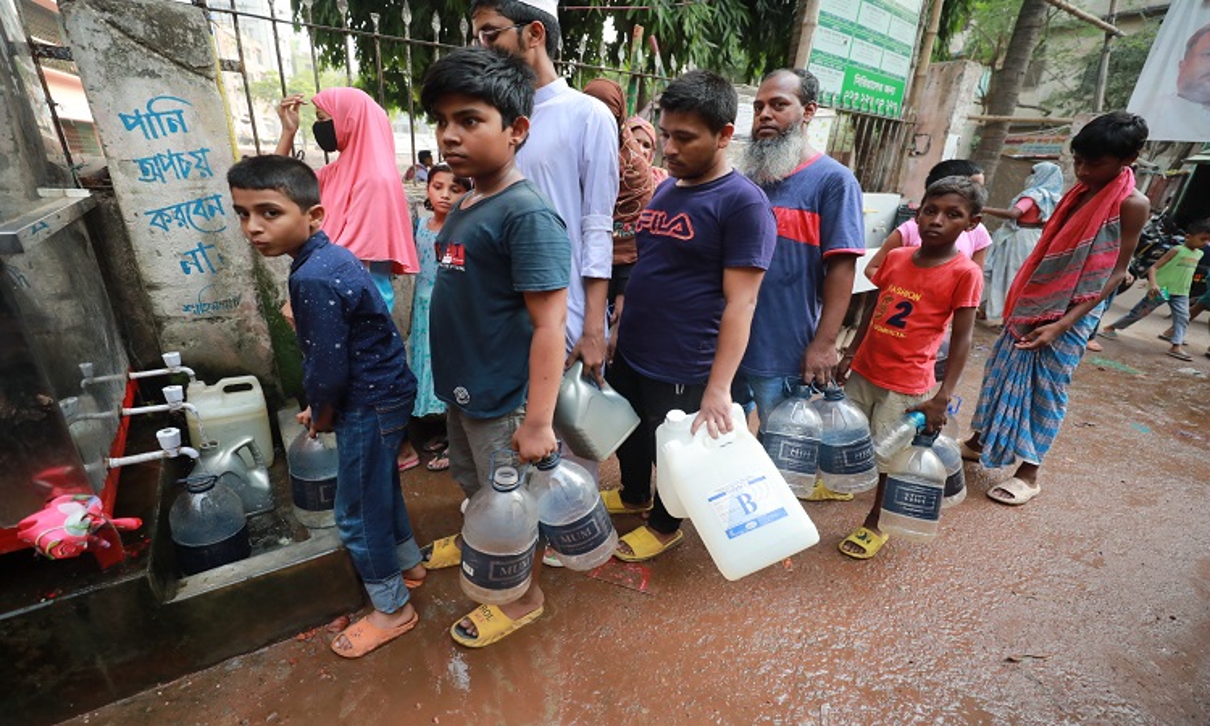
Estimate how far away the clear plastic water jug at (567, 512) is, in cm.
179.6
